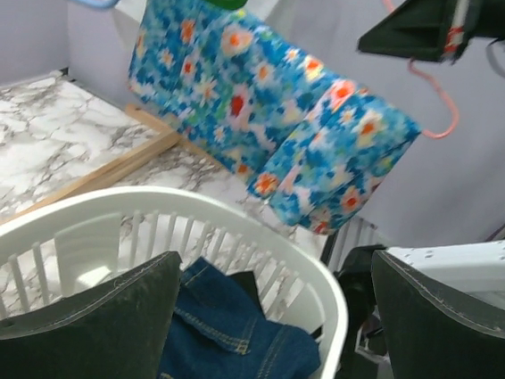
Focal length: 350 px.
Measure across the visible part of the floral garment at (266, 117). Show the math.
True span: about 34.9 cm
Edge pixels: (139, 35), (374, 187)
Span in pixels = sqrt((374 - 139)^2 + (187 - 35)^2) = 280 px
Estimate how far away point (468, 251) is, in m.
0.44
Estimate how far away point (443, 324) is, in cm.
8.0
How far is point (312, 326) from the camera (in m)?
0.42
